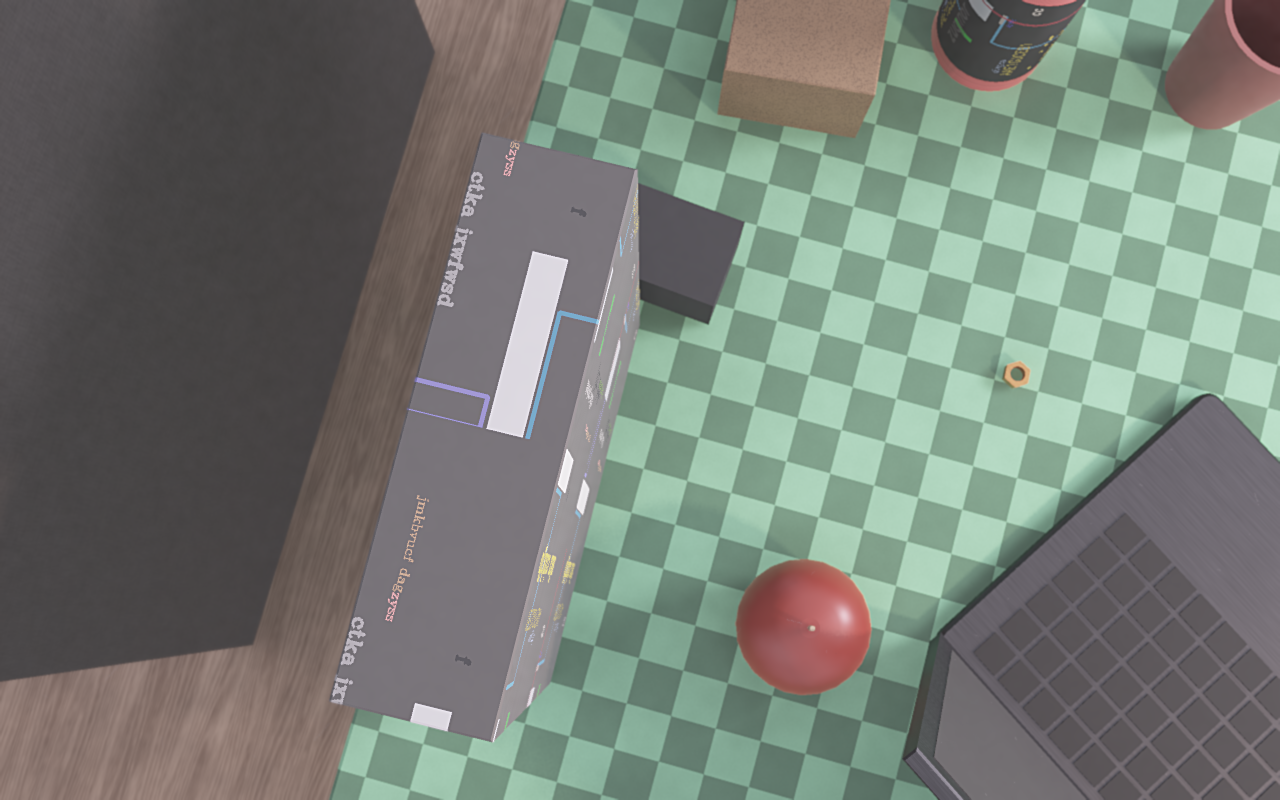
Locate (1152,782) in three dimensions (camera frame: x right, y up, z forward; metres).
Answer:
(0.266, -0.199, 0.746)

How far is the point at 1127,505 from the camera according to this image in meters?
0.766

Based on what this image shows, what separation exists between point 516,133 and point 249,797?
849 mm

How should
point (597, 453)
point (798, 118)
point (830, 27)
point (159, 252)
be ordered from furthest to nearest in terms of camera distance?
point (159, 252)
point (798, 118)
point (830, 27)
point (597, 453)

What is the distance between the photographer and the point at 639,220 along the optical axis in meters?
0.744

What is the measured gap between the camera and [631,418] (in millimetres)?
784

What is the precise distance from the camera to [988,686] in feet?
2.470

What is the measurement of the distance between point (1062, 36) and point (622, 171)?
41.8cm

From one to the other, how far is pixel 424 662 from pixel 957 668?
1.133 feet

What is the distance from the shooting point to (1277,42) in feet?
2.534

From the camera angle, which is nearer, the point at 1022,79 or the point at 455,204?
the point at 1022,79

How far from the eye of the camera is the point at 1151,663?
29.68 inches

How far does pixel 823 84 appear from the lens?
0.734 m

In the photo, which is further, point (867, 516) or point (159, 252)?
point (159, 252)

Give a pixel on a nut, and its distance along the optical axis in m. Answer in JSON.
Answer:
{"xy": [1022, 369], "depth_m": 0.783}

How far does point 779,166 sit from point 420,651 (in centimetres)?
41.8

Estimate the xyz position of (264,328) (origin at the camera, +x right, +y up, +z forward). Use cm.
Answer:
(-36.7, 7.0, 140.4)

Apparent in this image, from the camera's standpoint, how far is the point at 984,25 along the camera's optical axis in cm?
73.2
